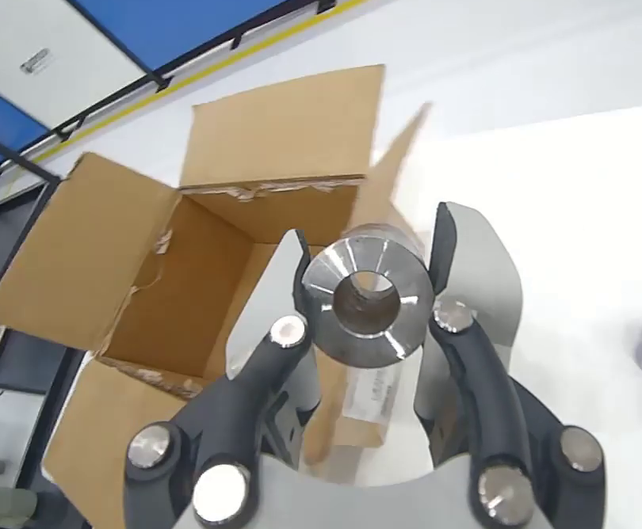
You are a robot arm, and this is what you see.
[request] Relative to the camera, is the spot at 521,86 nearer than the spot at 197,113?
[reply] no
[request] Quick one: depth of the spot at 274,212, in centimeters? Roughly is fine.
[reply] 51
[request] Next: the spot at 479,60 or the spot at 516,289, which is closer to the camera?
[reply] spot at 516,289
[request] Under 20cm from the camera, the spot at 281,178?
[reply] no
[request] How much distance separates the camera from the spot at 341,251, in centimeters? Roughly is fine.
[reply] 11
